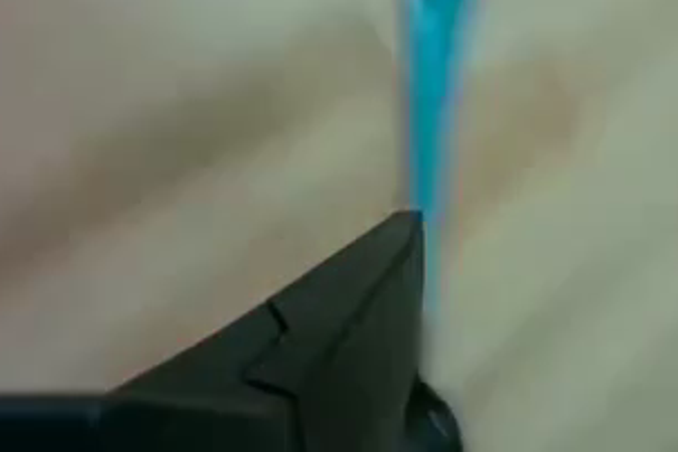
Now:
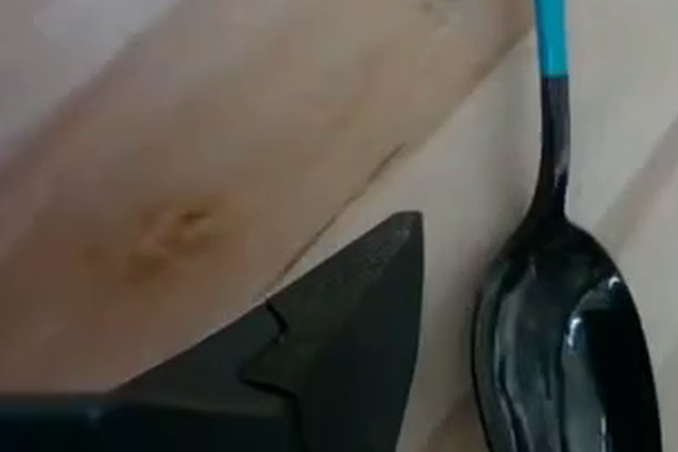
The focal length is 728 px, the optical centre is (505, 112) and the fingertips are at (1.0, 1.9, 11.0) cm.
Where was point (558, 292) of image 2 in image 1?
[414, 434]
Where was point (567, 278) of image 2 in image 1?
[421, 425]
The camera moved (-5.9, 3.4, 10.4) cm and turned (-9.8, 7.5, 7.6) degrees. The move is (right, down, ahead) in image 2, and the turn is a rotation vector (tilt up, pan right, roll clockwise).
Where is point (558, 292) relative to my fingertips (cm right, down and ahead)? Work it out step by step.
In image 1: (414, 434)
Lens distortion: small
Without the rotation = (414, 434) rotated by (9.8, -7.5, -7.6) degrees = (358, 314)
Parallax in x = 358 − 558 = -200 px
Pixels from centre = 358 − 505 = -147 px
Depth = (focal length × move right − pixels from centre × move ahead) ÷ parallax = (728 × (-5.9) − (-147) × 10.4) ÷ (-200) = (-4295.2 − (-1528.8)) ÷ (-200) = -2766.4 ÷ (-200) = 13.8 cm
Right of the camera = (x − centre x) × depth ÷ focal length = (558 − 505) × 13.8 ÷ 728 = 1.0 cm
Down from the camera = (y − centre y) × depth ÷ focal length = (292 − 112) × 13.8 ÷ 728 = 3.4 cm
From the fingertips = (right, down, depth) − fingertips = (1.0, 3.4, 13.8) − (1.0, 1.9, 11.0) = (0.0, 1.5, 2.8) cm
Between the fingers? no
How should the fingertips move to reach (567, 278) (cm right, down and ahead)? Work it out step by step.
In image 1: (421, 425)
Lens distortion: small
Without the rotation = (421, 425) rotated by (9.8, -7.5, -7.6) degrees = (363, 305)
Parallax in x = 363 − 567 = -204 px
Pixels from centre = 363 − 505 = -142 px
Depth = (focal length × move right − pixels from centre × move ahead) ÷ parallax = (728 × (-5.9) − (-142) × 10.4) ÷ (-204) = (-4295.2 − (-1476.8)) ÷ (-204) = -2818.4 ÷ (-204) = 13.8 cm
Right of the camera = (x − centre x) × depth ÷ focal length = (567 − 505) × 13.8 ÷ 728 = 1.2 cm
Down from the camera = (y − centre y) × depth ÷ focal length = (278 − 112) × 13.8 ÷ 728 = 3.1 cm
From the fingertips = (right, down, depth) − fingertips = (1.2, 3.1, 13.8) − (1.0, 1.9, 11.0) = (0.2, 1.2, 2.8) cm
Between the fingers? no
